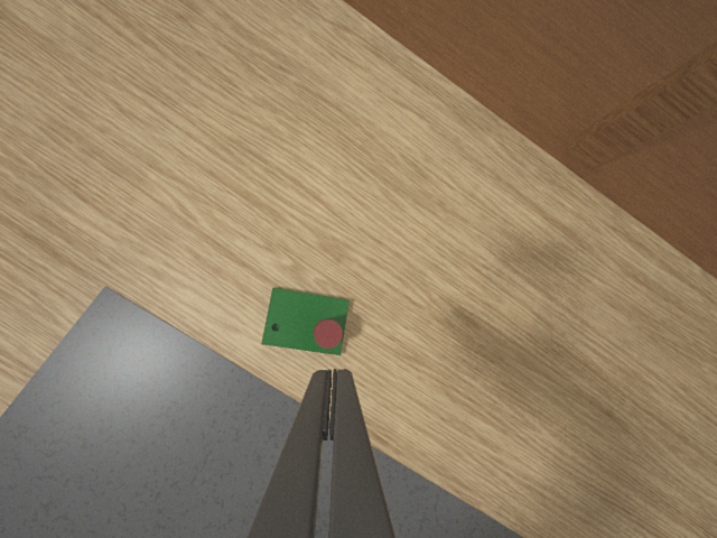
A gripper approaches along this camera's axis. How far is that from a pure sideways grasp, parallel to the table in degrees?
78
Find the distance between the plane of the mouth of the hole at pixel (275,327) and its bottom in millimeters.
7
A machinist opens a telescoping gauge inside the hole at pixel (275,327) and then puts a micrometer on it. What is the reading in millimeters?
8
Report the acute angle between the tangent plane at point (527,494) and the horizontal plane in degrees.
0
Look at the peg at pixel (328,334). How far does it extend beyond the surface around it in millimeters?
32
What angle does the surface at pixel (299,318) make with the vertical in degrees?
90
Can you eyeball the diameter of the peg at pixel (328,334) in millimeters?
26
